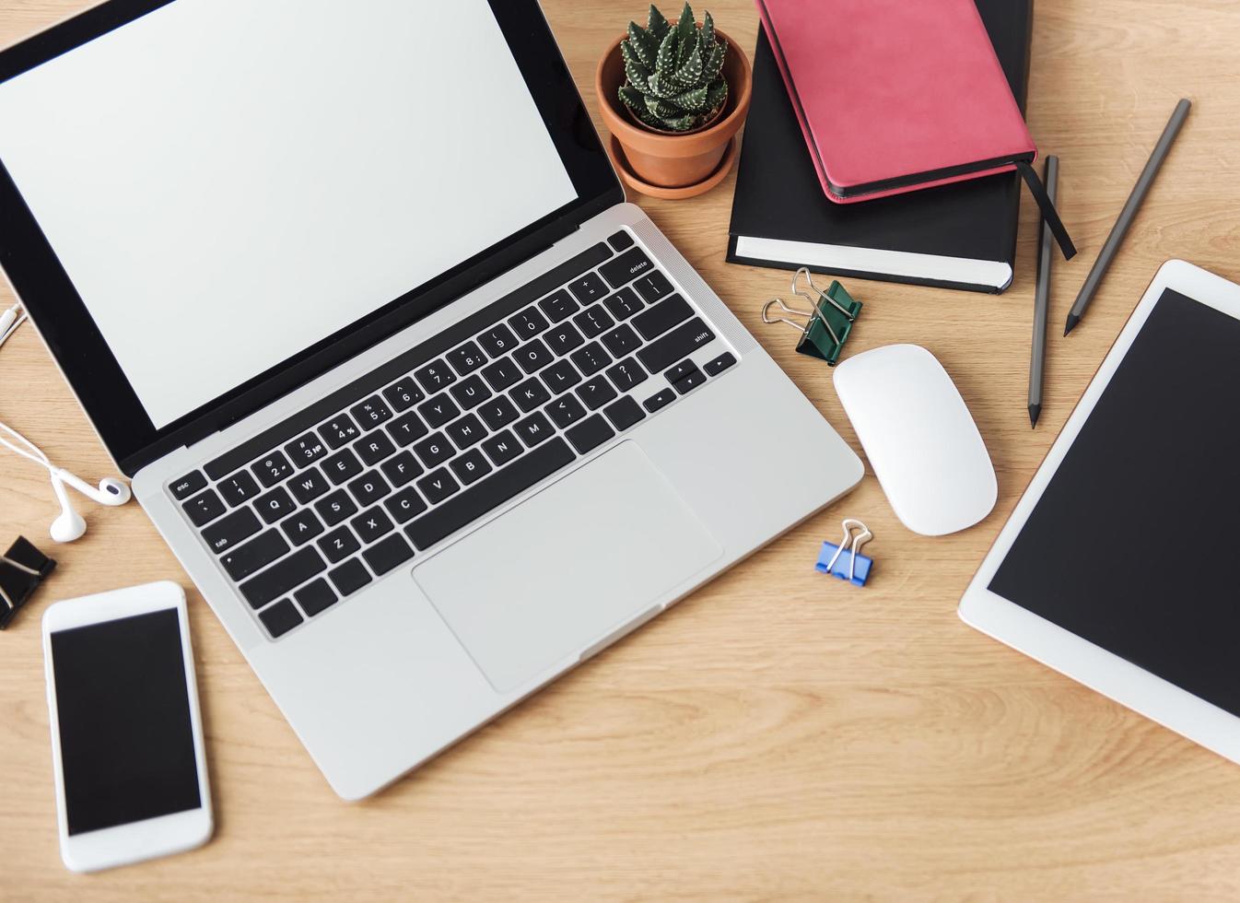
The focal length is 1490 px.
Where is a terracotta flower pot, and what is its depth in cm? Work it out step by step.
Location: (671, 147)
Edge pixels: (608, 128), (742, 123)
Size in the image = √((742 − 608)² + (128 − 123)²) = 134 px
Real size ≈ 7.4 cm
Distance from the camera = focal length × real size / size in the image = 1490 × 7.4 / 134 = 82.3 cm
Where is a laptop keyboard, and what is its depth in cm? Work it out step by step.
Location: (445, 434)
Edge pixels: (217, 558), (684, 300)
Size in the image = √((684 − 217)² + (558 − 300)²) = 534 px
Real size ≈ 28.3 cm
Distance from the camera = focal length × real size / size in the image = 1490 × 28.3 / 534 = 79.0 cm
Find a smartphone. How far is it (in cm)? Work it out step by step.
Location: (125, 728)
Edge pixels: (118, 590), (131, 862)
Size in the image = √((131 − 118)² + (862 − 590)²) = 272 px
Real size ≈ 13.7 cm
Distance from the camera = focal length × real size / size in the image = 1490 × 13.7 / 272 = 75.0 cm
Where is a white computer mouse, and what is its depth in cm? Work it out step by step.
Location: (919, 437)
Edge pixels: (870, 352), (968, 526)
Size in the image = √((968 − 870)² + (526 − 352)²) = 200 px
Real size ≈ 10.5 cm
Distance from the camera = focal length × real size / size in the image = 1490 × 10.5 / 200 = 78.2 cm
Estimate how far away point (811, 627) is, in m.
0.78
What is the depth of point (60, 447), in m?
0.82
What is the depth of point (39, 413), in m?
0.82
